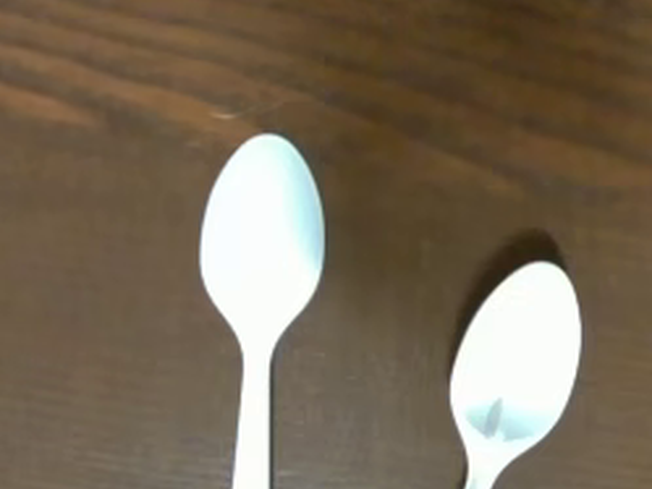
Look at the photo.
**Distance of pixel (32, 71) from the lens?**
Roughly 11.5 in from the viewpoint.

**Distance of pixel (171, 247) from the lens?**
Roughly 11.1 in from the viewpoint.

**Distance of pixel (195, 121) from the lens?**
Roughly 11.3 in from the viewpoint.

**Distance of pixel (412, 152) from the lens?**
Roughly 11.0 in from the viewpoint.

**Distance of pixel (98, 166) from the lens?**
Roughly 11.3 in from the viewpoint.

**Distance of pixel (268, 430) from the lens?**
Roughly 10.7 in from the viewpoint.

